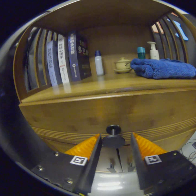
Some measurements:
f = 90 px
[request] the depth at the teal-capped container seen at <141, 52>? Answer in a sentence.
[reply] In this image, the depth of the teal-capped container seen at <141, 52> is roughly 0.313 metres.
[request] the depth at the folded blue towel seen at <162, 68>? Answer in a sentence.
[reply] In this image, the depth of the folded blue towel seen at <162, 68> is roughly 0.147 metres.
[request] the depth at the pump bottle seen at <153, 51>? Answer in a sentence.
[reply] In this image, the depth of the pump bottle seen at <153, 51> is roughly 0.302 metres.
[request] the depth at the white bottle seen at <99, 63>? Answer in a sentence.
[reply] In this image, the depth of the white bottle seen at <99, 63> is roughly 0.365 metres.
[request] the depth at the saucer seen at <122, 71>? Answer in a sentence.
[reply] In this image, the depth of the saucer seen at <122, 71> is roughly 0.348 metres.
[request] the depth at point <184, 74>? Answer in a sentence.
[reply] In this image, the depth of point <184, 74> is roughly 0.135 metres.
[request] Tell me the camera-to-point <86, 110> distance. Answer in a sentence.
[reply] The range from the camera to point <86, 110> is 0.145 metres.
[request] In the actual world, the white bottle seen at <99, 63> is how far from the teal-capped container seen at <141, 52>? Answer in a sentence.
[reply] Between the white bottle seen at <99, 63> and the teal-capped container seen at <141, 52>, the distance is 0.198 metres.
